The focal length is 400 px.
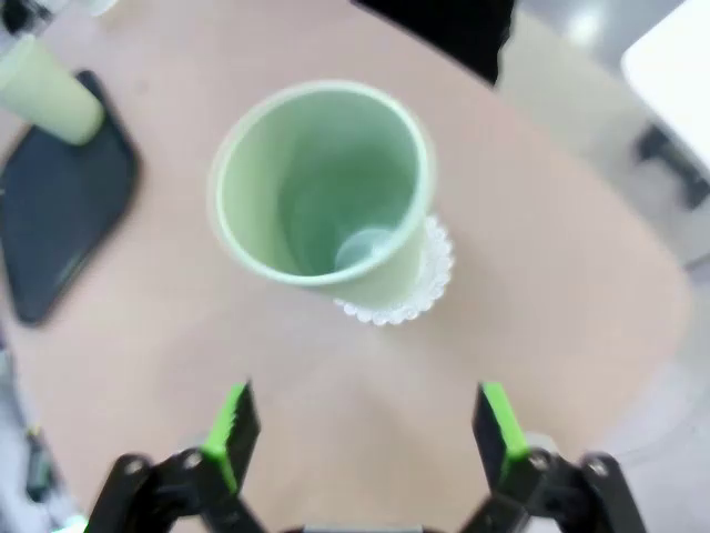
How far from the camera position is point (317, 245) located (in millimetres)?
278

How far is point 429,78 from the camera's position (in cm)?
32.8

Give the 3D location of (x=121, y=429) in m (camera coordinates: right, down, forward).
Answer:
(-0.224, 0.143, 0.321)

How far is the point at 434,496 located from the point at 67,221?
0.48 meters

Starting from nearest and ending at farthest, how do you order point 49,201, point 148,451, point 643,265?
1. point 643,265
2. point 148,451
3. point 49,201

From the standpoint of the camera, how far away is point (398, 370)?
11.17 inches

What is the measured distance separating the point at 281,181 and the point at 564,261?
0.21 meters

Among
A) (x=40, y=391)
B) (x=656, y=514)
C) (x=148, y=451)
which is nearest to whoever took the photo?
(x=148, y=451)

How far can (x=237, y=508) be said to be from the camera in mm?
81

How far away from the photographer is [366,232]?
30.6 centimetres

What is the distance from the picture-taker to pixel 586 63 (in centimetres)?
124.0

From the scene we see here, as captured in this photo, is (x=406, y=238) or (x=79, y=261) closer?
(x=406, y=238)

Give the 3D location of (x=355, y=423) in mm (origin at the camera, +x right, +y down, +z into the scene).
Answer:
(0, 105, 283)

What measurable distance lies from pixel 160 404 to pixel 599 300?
372 mm

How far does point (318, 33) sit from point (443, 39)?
28.0cm

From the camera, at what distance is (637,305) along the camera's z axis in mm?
254

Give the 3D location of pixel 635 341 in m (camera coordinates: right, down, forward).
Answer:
(0.211, 0.046, 0.250)

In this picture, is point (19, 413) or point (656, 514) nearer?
point (19, 413)

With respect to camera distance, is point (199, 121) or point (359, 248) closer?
point (359, 248)

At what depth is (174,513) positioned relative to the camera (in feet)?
0.30

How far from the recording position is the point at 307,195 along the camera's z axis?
9.14 inches

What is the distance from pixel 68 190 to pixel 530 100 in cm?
141.2

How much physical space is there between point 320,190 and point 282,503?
238 mm
